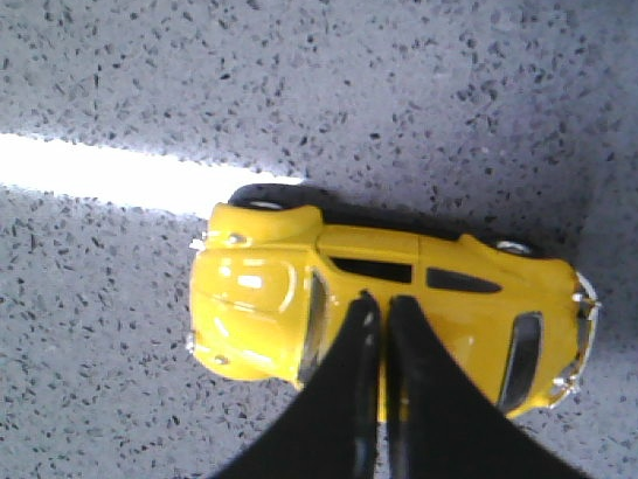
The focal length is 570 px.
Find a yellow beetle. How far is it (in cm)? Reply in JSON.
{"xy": [278, 273], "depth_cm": 14.3}
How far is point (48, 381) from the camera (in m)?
0.18
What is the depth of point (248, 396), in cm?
17.9
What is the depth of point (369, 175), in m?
0.17
